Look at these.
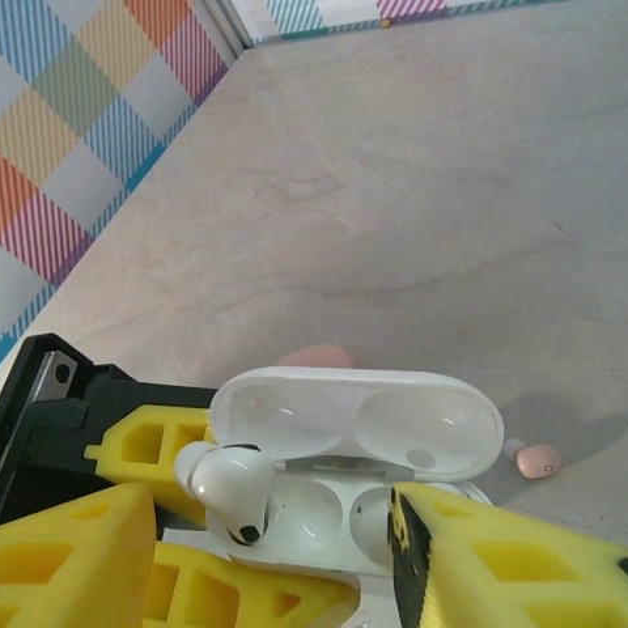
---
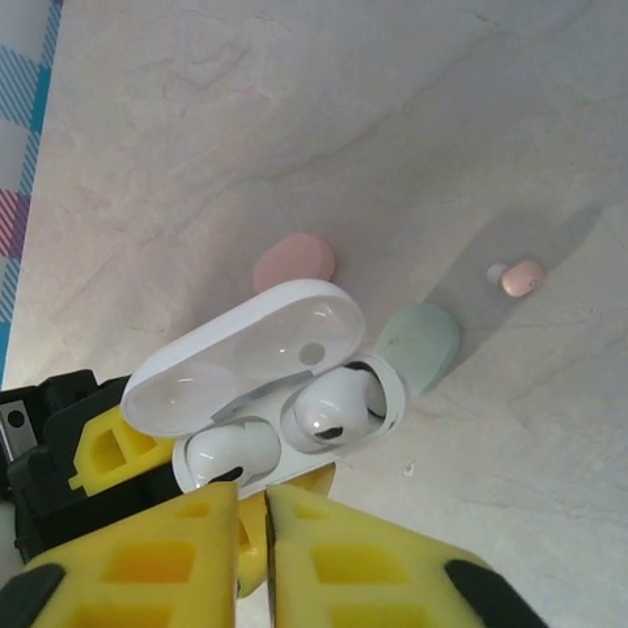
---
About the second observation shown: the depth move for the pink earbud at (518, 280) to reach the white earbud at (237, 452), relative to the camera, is closer
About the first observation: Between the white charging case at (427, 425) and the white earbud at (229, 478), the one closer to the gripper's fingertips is the white earbud.
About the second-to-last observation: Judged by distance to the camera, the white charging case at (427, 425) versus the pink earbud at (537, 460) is closer.
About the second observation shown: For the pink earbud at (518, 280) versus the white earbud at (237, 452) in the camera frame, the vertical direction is up.
